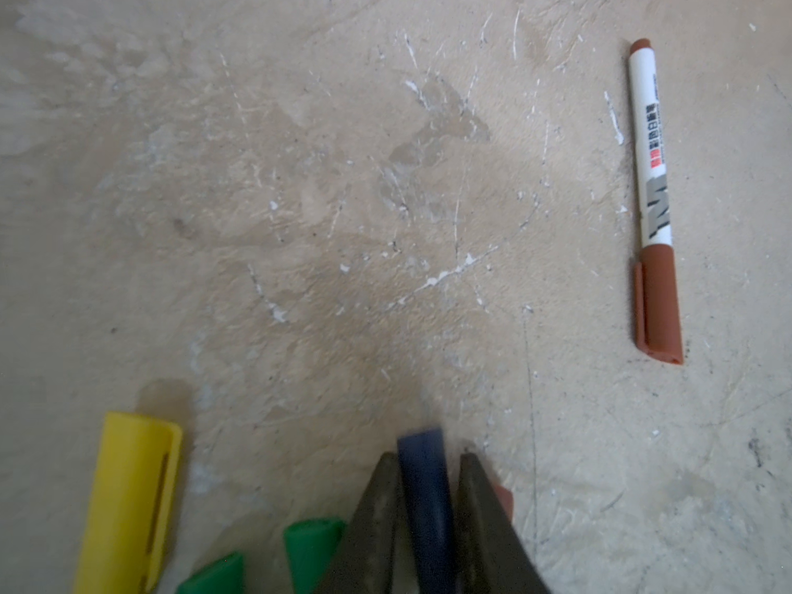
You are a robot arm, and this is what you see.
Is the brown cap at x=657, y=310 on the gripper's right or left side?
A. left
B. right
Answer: B
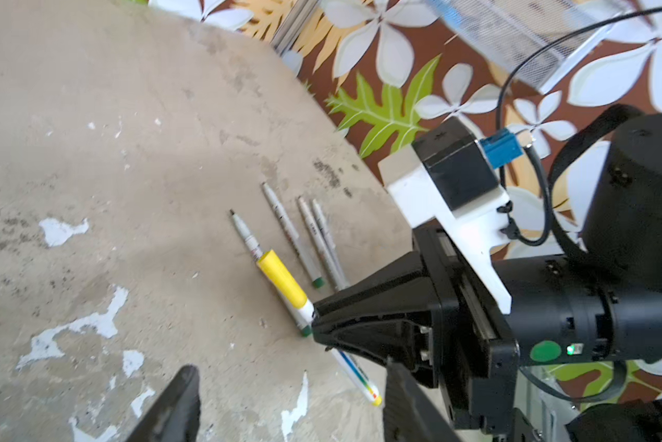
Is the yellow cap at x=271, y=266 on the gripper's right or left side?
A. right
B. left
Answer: B
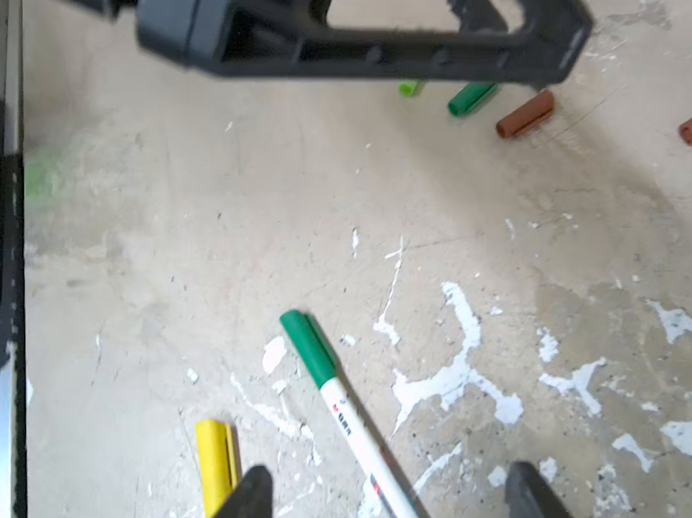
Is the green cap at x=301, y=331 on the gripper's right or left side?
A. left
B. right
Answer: A
